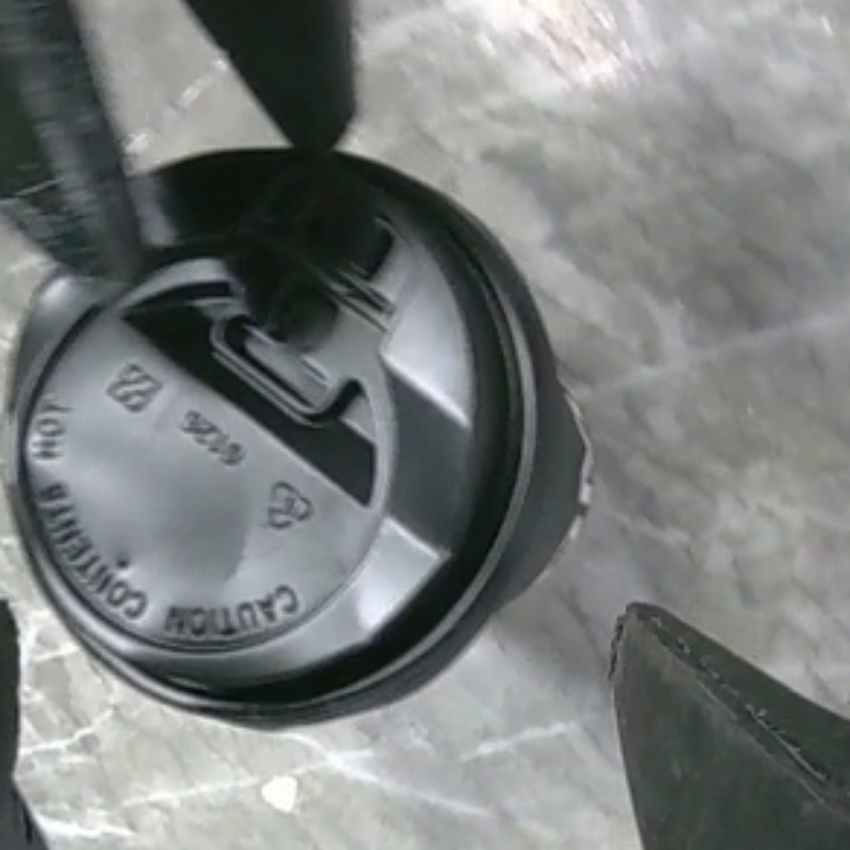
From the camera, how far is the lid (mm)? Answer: About 160 mm.
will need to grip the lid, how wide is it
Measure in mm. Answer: About 78 mm.
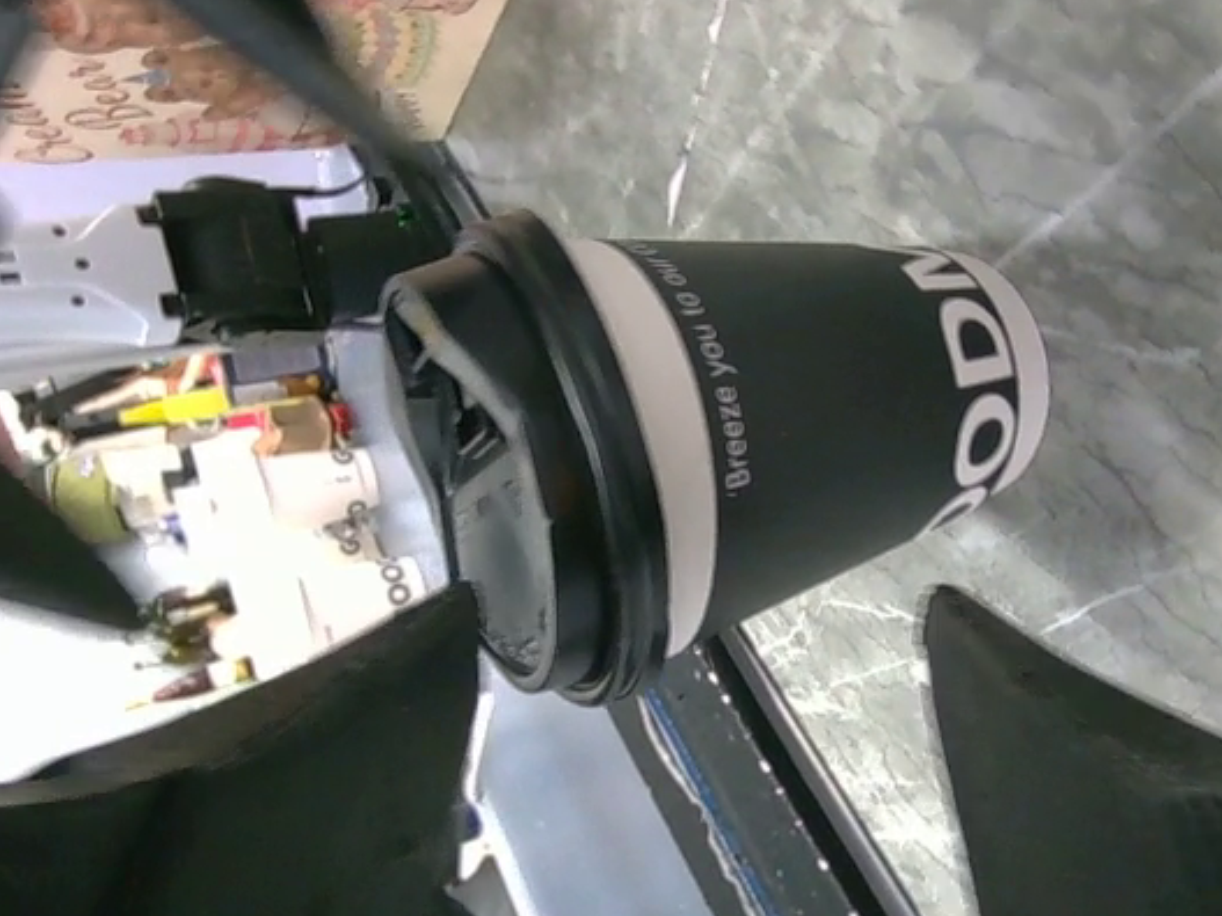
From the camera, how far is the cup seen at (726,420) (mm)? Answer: About 142 mm.
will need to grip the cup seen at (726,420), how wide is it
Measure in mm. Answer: About 68 mm.
